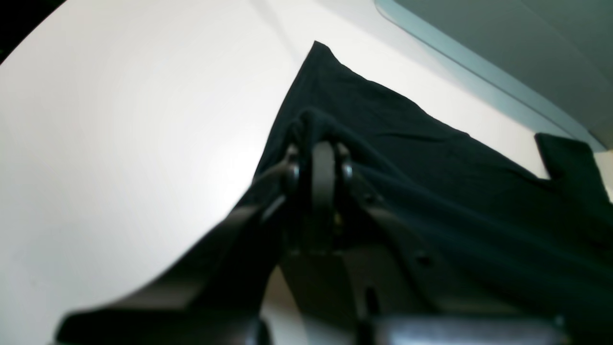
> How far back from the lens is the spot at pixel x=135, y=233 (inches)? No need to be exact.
8 inches
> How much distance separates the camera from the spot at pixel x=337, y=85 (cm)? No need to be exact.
32 centimetres
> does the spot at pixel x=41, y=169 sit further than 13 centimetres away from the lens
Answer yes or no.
yes
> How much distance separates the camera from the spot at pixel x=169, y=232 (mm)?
215 millimetres
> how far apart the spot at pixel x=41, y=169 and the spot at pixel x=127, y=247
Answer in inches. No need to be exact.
4 inches
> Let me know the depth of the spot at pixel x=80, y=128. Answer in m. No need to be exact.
0.22 metres
